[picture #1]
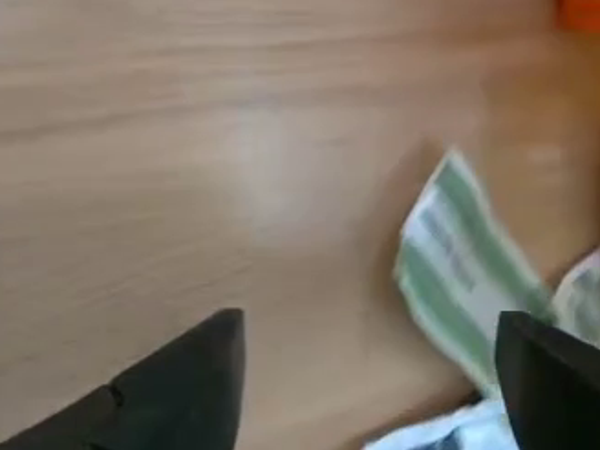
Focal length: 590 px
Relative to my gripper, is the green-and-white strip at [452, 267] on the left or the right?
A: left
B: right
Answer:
B
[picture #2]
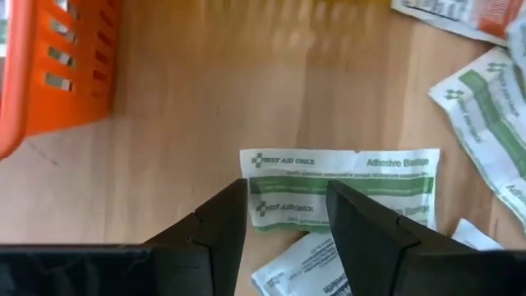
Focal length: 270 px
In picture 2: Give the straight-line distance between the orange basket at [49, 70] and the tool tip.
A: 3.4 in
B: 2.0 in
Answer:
A
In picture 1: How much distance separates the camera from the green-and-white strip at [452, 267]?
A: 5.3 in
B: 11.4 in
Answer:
A
